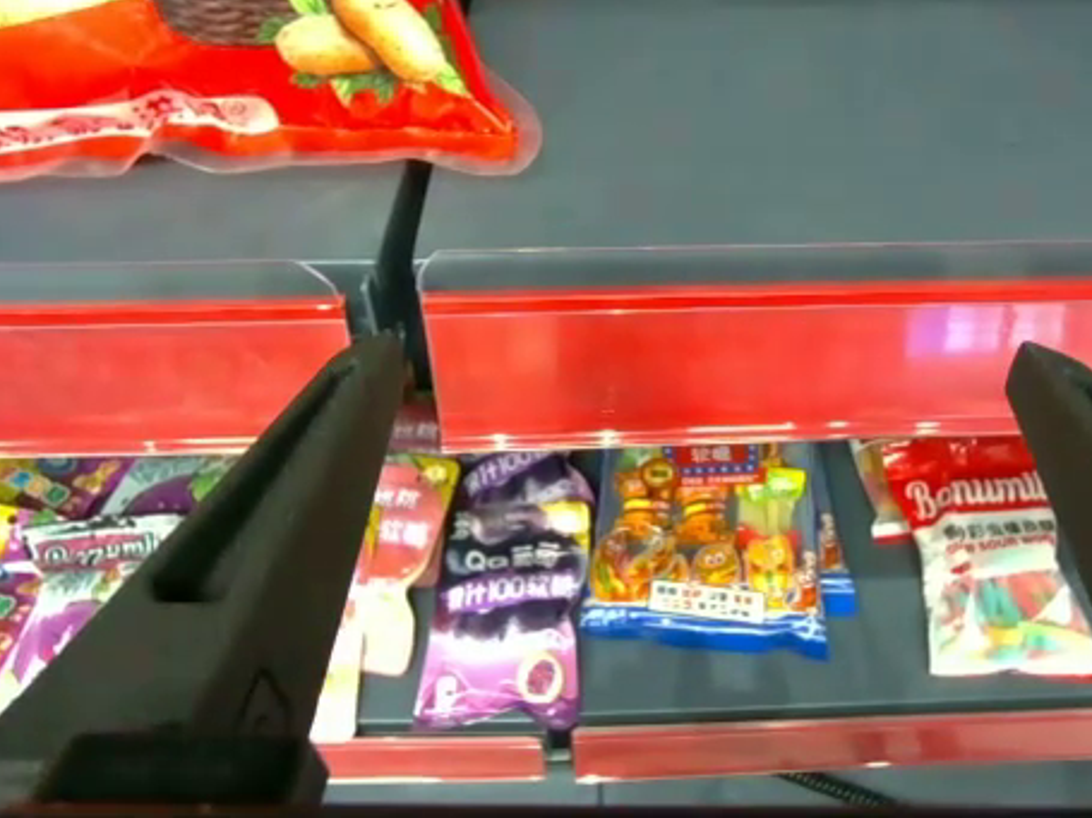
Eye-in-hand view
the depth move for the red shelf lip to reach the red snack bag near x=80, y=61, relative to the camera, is closer
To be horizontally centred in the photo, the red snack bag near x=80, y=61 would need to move right.
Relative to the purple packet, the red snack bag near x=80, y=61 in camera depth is closer.
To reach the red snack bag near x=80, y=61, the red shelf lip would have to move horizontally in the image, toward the left.
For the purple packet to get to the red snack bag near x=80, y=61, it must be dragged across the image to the left.
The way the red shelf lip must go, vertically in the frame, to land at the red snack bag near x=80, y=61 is up.
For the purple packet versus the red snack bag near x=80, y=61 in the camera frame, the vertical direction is down.
